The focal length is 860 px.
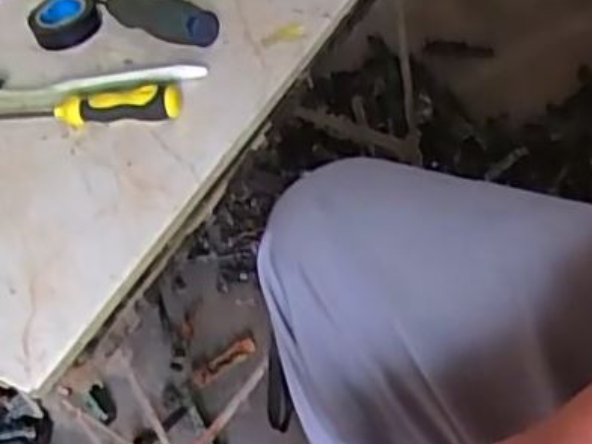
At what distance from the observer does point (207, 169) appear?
0.512 m

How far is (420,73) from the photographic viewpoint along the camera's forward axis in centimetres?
118.2

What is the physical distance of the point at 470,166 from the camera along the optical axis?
1055 mm

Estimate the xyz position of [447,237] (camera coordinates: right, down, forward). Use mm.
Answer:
(75, 8, 429)

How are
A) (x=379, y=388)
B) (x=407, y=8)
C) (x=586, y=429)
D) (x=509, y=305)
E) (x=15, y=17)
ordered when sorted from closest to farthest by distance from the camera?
(x=586, y=429) < (x=509, y=305) < (x=379, y=388) < (x=15, y=17) < (x=407, y=8)

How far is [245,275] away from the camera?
3.322 feet

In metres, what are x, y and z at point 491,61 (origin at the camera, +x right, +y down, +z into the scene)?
(0.261, -0.215, 1.159)

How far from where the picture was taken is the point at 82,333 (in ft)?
1.455

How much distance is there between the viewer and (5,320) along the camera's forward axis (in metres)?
0.456

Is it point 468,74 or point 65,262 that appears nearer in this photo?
point 65,262

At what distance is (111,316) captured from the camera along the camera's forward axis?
0.457 metres

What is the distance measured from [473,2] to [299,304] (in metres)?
0.840

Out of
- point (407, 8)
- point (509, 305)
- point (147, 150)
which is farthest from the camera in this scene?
point (407, 8)

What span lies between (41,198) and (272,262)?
0.151 metres

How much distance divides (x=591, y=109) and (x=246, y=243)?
0.439 meters

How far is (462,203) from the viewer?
0.449 meters

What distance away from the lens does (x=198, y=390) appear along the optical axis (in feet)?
3.023

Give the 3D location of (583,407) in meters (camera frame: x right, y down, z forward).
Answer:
(0.107, 0.069, 0.323)

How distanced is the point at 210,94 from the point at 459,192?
0.613ft

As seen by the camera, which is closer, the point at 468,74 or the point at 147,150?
the point at 147,150

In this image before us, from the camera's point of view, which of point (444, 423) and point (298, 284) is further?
point (298, 284)

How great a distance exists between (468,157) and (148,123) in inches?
23.22

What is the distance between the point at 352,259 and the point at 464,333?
0.224 feet
